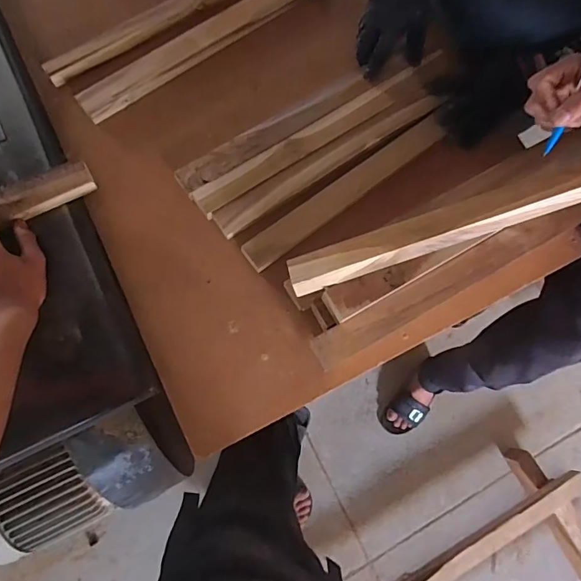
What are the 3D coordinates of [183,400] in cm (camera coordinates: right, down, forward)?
(-13.9, 14.3, 58.6)

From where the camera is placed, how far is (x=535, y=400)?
140.4cm

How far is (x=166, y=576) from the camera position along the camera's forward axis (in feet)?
1.518

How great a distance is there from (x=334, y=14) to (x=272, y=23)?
0.349ft

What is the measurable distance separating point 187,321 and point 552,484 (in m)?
1.219

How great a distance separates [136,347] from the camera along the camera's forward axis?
0.586 m

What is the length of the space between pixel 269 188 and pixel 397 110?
235mm

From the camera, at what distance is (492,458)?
1.406 metres

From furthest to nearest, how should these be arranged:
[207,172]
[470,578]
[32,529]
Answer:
[470,578], [32,529], [207,172]

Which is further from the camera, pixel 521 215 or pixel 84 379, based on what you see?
pixel 84 379

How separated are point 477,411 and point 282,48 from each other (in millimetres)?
1193

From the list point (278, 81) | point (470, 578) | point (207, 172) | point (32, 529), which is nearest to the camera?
point (207, 172)

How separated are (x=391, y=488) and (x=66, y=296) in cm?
114.0

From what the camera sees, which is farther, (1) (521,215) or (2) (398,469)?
(2) (398,469)

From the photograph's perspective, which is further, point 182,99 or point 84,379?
point 182,99

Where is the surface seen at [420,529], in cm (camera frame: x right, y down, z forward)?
(38.4, 70.5, 134.6)

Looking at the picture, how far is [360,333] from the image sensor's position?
0.536 metres

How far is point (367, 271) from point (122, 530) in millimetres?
1143

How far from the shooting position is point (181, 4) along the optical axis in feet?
2.295

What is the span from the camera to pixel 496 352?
96.1 cm

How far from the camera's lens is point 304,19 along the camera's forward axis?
71.9 cm

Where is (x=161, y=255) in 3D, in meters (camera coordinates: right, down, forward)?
(-0.179, -0.049, 0.620)

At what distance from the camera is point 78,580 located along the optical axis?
1.240 m
